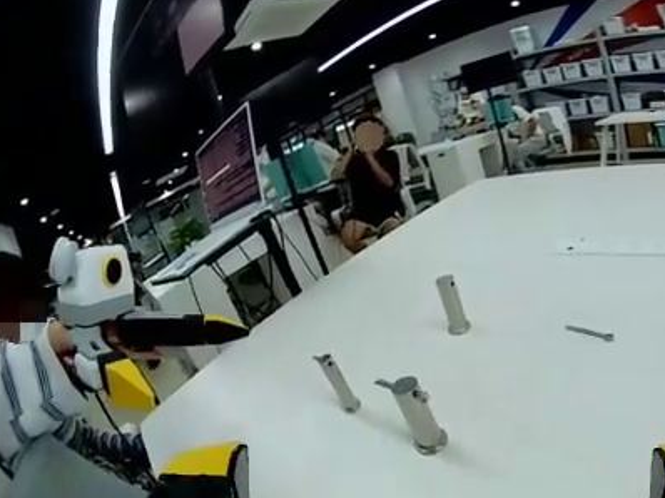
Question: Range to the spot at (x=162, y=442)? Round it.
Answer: Depth: 0.4 m.

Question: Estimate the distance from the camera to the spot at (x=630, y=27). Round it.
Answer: 2.7 m.

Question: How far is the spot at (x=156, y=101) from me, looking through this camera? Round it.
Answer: About 3.7 m.

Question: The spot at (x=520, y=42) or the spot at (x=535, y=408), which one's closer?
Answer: The spot at (x=535, y=408) is in front.

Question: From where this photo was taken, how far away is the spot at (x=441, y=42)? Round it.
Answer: Approximately 5.2 m.

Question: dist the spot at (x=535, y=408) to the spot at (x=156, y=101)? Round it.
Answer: Looks like 4.6 m.

